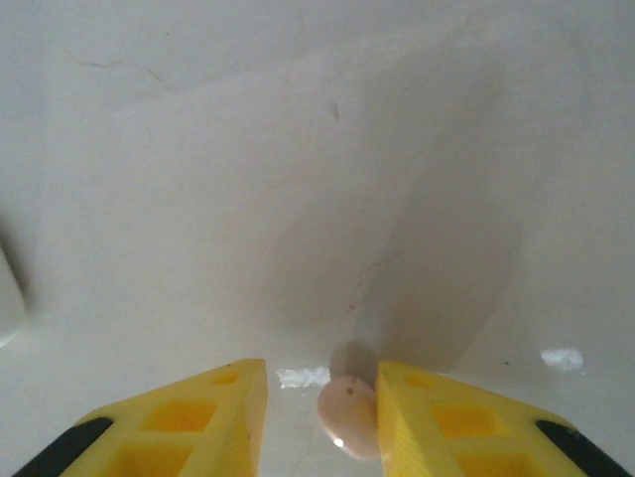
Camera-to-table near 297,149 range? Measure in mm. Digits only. 89
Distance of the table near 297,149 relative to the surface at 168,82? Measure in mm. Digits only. 35
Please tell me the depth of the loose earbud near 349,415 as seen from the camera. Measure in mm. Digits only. 92
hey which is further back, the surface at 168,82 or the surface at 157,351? surface at 157,351
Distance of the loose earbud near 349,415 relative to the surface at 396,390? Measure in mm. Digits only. 22
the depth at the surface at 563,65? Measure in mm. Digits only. 72
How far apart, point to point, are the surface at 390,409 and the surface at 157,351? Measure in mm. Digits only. 74
